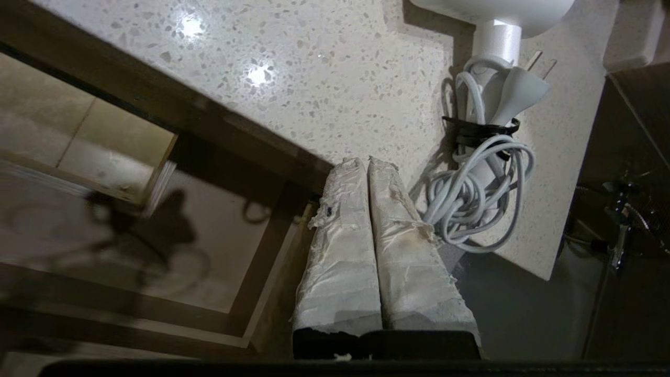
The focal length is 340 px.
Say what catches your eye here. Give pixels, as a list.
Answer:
- hair dryer (487, 156)

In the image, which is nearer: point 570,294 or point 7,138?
point 7,138

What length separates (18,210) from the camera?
56.3 cm

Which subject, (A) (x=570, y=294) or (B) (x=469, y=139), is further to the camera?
(A) (x=570, y=294)

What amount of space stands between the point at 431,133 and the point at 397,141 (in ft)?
0.116

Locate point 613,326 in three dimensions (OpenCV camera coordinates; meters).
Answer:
(0.765, 0.380, 0.942)

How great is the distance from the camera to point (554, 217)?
0.383 meters

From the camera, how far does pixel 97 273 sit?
632 millimetres

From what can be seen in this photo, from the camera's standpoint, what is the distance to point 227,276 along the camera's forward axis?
771 millimetres

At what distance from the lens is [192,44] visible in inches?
7.27

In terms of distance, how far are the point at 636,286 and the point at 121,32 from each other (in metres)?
1.312

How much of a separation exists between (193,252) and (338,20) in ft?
2.092

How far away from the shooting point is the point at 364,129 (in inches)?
9.45

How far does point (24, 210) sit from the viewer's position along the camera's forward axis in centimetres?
56.8

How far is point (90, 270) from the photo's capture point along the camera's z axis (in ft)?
2.055

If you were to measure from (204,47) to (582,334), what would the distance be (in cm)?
122.5

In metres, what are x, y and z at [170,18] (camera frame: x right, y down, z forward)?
(-0.090, -0.092, 0.179)
